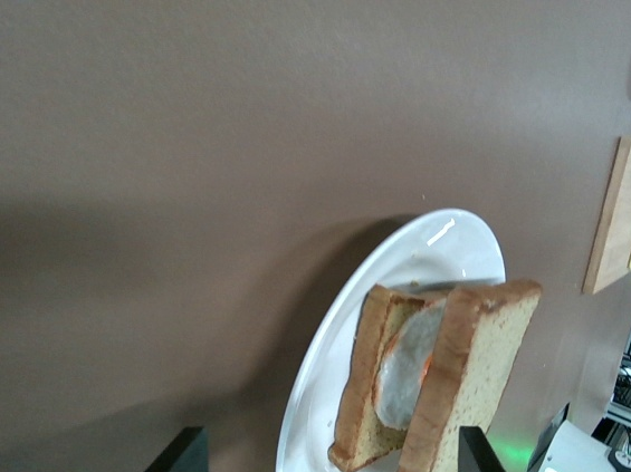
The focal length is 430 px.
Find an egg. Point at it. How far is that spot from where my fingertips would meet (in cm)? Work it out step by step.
Where the fingertips would meet: pixel (334, 436), depth ≈ 16.4 cm
Egg: pixel (408, 354), depth ≈ 23.7 cm
Forward = object depth - fingertip depth = 23.7 - 16.4 = 7.3 cm
Right of the fingertips ≈ 3.6 cm
Down from the fingertips ≈ -1.8 cm
Distance = √(forward² + right² + down²) = √(7.3² + 3.6² + (-1.8)²) = 8.3 cm
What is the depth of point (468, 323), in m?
0.21
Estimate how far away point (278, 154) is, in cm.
18.3
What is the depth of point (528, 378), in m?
0.56
